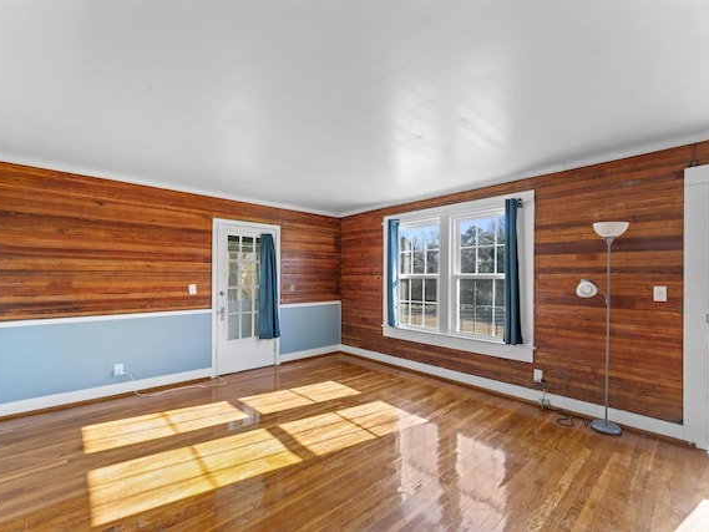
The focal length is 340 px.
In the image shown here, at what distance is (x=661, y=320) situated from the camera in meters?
2.87

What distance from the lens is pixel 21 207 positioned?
11.4ft

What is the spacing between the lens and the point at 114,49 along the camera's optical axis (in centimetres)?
174

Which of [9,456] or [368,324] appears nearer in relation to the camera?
[9,456]

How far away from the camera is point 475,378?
4192 mm

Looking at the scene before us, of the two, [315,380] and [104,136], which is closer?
[104,136]

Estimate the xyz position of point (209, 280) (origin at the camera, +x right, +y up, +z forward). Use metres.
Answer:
(-1.94, -0.20, 4.69)

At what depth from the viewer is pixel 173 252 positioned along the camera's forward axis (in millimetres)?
4397

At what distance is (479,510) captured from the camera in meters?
2.01

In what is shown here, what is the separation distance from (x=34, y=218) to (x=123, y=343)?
1.55 meters

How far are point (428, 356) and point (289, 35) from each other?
410 cm

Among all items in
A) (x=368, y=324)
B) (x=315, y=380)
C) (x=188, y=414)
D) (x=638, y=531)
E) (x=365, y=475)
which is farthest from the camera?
(x=368, y=324)

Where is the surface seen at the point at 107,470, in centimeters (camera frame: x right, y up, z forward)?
(-173, -144, 246)

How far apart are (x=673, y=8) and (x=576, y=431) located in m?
3.06

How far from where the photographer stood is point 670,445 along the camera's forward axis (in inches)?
107

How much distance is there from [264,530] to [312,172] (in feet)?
10.3

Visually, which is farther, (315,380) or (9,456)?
(315,380)

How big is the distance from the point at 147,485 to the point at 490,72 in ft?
10.8

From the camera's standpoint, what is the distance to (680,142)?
2.78 metres

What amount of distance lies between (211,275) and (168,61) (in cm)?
326

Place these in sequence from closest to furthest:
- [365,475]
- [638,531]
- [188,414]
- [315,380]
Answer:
[638,531] → [365,475] → [188,414] → [315,380]

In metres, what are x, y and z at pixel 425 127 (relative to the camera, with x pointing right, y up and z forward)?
(0.55, 1.06, 2.62)

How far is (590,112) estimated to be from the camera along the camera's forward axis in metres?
2.35
